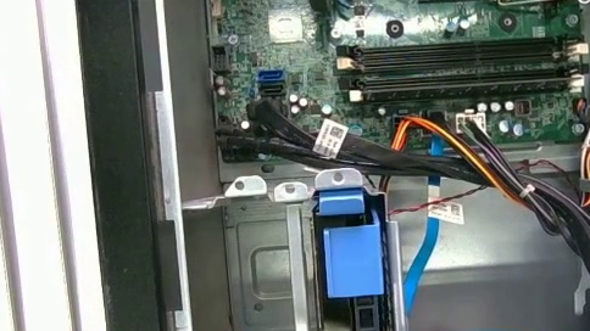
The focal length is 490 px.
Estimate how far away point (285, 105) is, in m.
0.312
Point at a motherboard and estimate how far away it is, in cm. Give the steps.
Pixel: (357, 13)
Edge pixels: (209, 20), (580, 20)
Span in the image = 580 - 209 = 371 px
Actual span: about 24.6 cm
Depth = focal length * actual span / span in the image = 490 * 24.6 / 371 = 32.5 cm
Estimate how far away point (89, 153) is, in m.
0.159
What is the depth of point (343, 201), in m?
0.177
